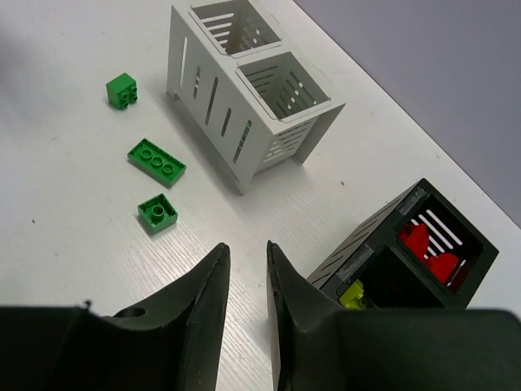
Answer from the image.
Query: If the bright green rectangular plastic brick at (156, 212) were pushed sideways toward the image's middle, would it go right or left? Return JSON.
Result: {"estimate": "right"}
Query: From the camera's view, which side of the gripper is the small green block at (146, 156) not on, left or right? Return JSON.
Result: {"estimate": "right"}
